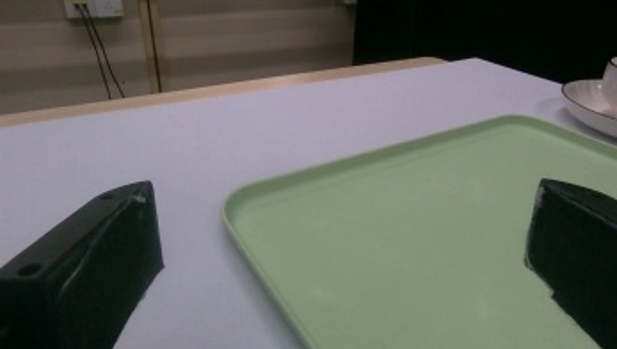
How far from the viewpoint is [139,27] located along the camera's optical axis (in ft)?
4.504

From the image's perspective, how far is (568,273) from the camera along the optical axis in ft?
0.261

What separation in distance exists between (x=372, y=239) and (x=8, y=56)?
1.449 metres

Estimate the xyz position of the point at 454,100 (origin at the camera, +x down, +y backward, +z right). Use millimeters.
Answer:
(-96, -505, 190)

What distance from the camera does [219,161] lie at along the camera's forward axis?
344 mm

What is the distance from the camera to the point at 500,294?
0.740ft

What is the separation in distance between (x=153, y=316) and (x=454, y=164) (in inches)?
10.79

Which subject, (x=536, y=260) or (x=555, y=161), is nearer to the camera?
(x=536, y=260)

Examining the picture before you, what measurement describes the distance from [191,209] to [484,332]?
20.3 centimetres

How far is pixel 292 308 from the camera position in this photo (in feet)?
0.687

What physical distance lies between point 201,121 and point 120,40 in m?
1.179

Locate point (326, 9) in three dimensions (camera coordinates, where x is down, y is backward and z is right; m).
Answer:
(-0.746, -1.739, 0.080)

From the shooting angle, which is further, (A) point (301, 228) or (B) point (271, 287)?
(A) point (301, 228)

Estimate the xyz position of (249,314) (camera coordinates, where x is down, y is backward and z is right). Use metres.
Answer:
(0.075, -0.207, -0.032)

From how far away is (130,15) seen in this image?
4.400 ft

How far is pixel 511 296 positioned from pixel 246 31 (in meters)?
1.570

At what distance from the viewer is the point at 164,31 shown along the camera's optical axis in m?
1.431

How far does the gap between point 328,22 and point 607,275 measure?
1851mm

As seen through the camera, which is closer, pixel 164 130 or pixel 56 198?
pixel 56 198

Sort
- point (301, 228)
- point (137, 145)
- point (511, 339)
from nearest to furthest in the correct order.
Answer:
point (511, 339) → point (301, 228) → point (137, 145)

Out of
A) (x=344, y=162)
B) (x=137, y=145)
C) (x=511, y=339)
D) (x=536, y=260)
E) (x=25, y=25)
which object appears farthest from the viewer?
(x=25, y=25)

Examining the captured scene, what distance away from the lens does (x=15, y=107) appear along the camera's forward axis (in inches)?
50.57

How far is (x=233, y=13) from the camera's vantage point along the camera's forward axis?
1.535 meters
